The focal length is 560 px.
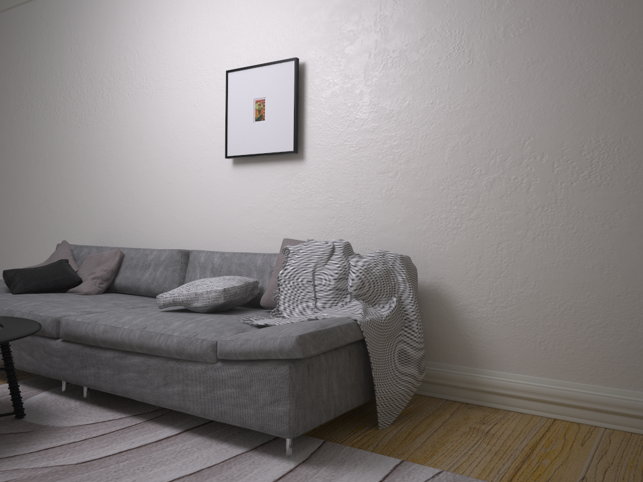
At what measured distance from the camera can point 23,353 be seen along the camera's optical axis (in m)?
2.97

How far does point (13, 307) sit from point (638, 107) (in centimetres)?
333

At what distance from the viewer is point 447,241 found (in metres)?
2.92

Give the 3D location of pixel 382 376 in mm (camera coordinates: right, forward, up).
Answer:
(173, 2466, -597)

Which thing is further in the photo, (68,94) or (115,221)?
(68,94)

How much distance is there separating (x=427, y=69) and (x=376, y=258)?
106cm

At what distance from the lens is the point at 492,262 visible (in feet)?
9.16

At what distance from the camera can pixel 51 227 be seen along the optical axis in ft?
15.9

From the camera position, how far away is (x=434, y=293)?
296 cm

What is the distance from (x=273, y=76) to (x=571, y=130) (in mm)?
1791

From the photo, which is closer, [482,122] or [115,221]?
[482,122]

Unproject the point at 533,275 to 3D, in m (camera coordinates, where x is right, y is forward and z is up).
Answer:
(0.92, 2.69, -0.17)

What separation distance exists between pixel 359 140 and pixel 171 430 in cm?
181

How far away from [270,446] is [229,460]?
0.20 metres

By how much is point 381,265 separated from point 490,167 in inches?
29.1

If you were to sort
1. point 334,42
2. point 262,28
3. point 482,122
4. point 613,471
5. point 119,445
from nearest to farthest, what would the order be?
point 613,471, point 119,445, point 482,122, point 334,42, point 262,28

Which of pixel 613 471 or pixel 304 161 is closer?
pixel 613 471

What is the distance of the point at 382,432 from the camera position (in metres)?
2.42

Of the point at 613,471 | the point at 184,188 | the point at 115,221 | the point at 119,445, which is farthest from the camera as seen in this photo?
the point at 115,221

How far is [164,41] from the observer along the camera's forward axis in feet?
13.3

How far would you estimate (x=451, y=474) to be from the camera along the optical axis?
199 cm

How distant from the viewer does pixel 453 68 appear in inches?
114

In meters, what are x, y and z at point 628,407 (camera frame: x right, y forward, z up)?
(1.25, 2.44, -0.73)
